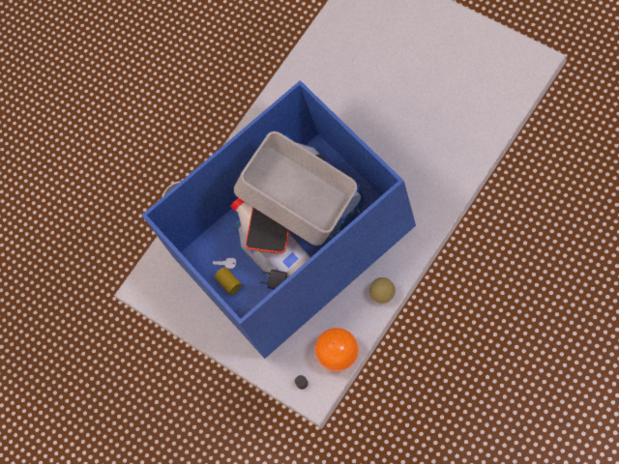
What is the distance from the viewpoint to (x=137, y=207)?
3.748m

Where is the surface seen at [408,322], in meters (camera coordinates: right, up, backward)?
(0.255, -0.232, -3.488)

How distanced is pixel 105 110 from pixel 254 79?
1.437 ft

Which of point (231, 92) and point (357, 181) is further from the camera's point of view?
point (231, 92)

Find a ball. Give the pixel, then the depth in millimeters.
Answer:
(382,290), 2608 millimeters

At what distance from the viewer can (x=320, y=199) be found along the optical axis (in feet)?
8.405

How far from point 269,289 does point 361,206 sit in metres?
0.249

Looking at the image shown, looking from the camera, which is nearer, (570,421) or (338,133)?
(338,133)

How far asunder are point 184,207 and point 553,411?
119.8 cm

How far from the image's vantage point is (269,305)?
2.481 metres

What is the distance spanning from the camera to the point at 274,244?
100.96 inches

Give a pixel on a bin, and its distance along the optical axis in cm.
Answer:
(295, 188), 255.6 cm

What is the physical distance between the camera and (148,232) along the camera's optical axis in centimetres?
371.4

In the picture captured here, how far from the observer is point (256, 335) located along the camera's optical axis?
2540 mm

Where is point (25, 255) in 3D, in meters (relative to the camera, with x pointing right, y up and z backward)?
(-0.784, -0.065, -3.752)

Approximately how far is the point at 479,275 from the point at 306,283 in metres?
1.074

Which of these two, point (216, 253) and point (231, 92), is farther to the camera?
point (231, 92)

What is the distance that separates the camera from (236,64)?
3.865 meters

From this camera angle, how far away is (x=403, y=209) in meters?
2.595
